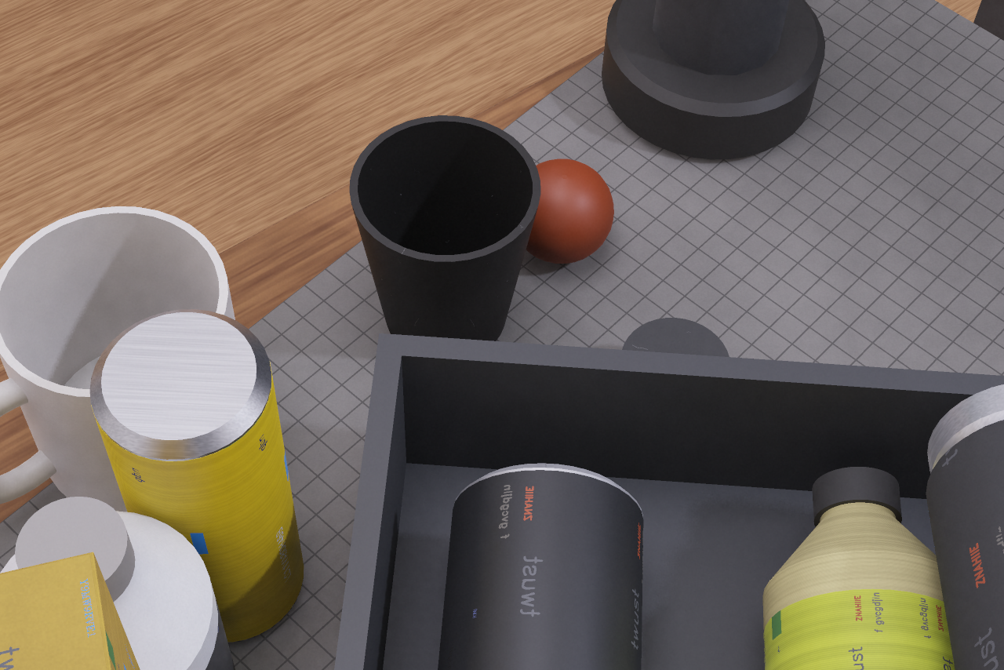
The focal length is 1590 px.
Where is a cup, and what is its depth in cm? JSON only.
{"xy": [445, 213], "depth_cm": 63.3}
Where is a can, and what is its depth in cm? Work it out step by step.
Position in the image: (205, 455)
Edge pixels: (125, 503), (283, 448)
Size in pixels = sqrt((283 - 125)^2 + (503 - 448)^2) = 167 px
True size: about 5.1 cm
Depth = focal length * true size / size in pixels = 1590 * 5.1 / 167 = 48.6 cm
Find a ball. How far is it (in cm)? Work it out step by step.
Position in the image: (570, 212)
Edge pixels: (566, 263), (578, 161)
Size in pixels = sqrt((578 - 566)^2 + (263 - 161)^2) = 103 px
True size: about 4.1 cm
Depth = focal length * true size / size in pixels = 1590 * 4.1 / 103 = 63.3 cm
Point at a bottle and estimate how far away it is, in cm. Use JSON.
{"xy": [856, 586], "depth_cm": 50.4}
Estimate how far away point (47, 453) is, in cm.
56.8
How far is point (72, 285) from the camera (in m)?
0.585
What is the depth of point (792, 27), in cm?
69.6
